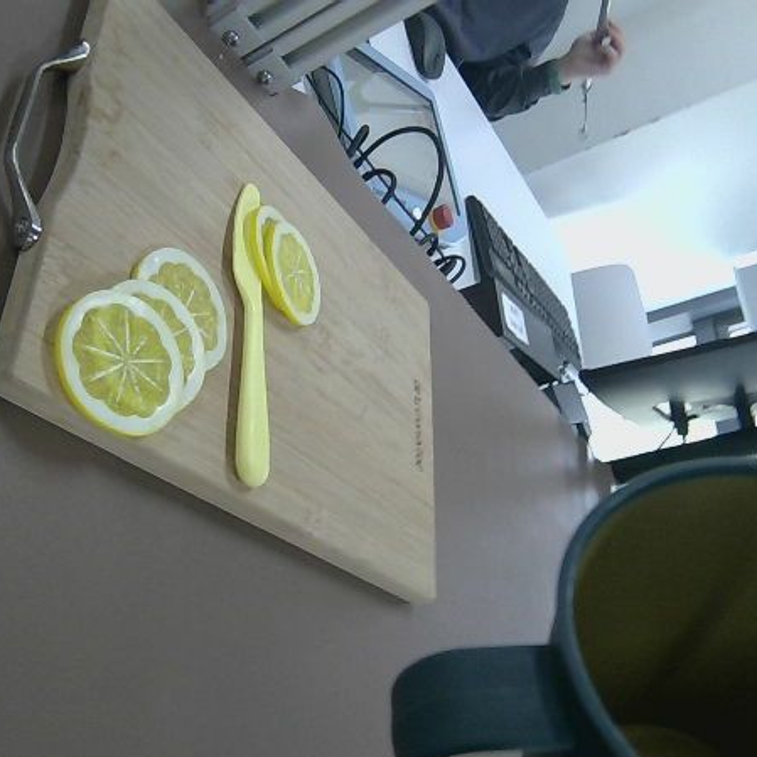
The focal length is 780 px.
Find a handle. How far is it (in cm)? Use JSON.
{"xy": [496, 698], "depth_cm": 12.2}
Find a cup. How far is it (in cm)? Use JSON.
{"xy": [714, 673], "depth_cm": 17.8}
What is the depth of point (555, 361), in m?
1.154
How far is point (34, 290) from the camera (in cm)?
28.7
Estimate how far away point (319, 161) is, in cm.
53.9
